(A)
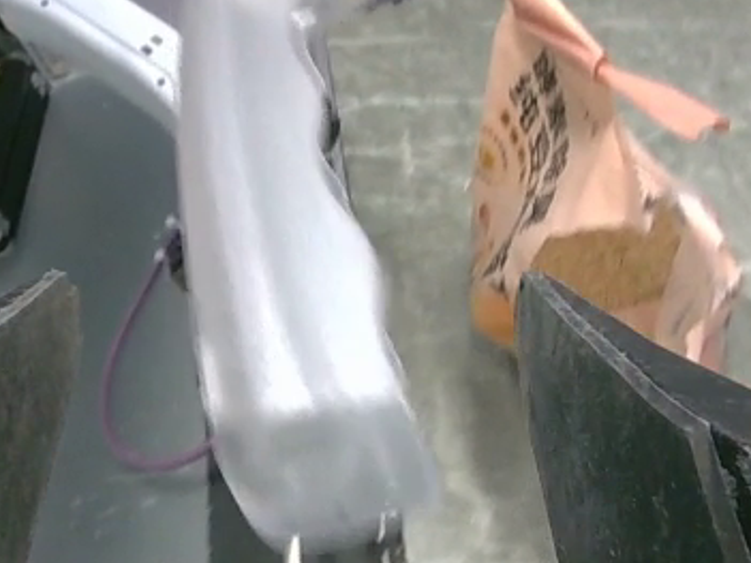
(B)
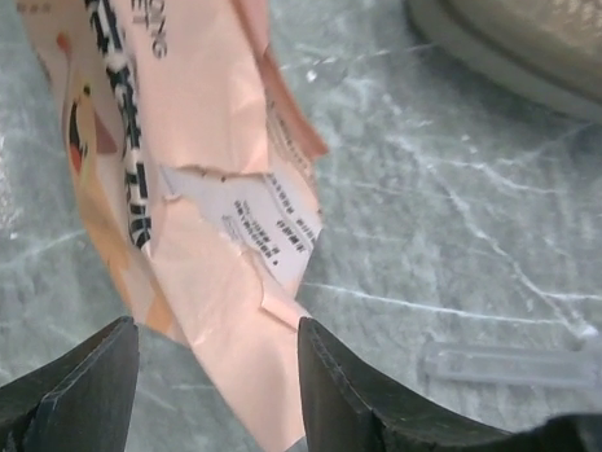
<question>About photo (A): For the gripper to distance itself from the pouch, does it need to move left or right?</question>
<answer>left</answer>
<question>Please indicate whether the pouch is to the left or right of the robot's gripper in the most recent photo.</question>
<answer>left</answer>
